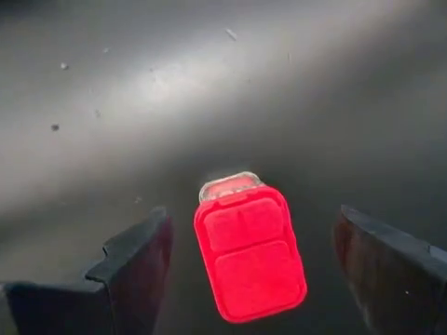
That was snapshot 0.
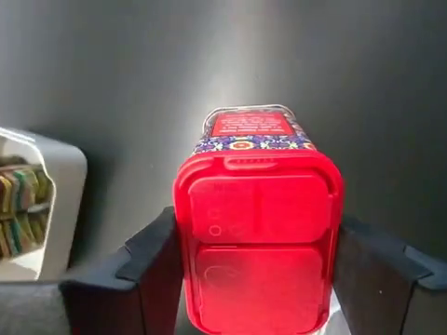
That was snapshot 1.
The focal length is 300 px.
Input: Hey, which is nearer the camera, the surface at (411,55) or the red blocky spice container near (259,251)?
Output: The red blocky spice container near (259,251).
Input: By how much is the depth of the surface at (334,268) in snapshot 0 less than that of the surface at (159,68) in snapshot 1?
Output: 108 millimeters.
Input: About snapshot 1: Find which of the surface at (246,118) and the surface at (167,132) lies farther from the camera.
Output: The surface at (167,132).
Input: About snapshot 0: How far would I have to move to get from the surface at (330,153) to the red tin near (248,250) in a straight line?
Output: 120 millimeters.
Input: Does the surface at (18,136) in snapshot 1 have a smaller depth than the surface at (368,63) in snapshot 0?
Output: No.
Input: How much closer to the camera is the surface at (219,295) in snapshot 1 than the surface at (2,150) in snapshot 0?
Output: 121 millimeters.
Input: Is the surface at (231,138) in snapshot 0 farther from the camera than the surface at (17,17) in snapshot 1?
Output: No.
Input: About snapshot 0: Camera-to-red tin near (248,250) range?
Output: 146 millimeters.
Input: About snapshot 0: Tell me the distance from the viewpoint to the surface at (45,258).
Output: 226 millimeters.
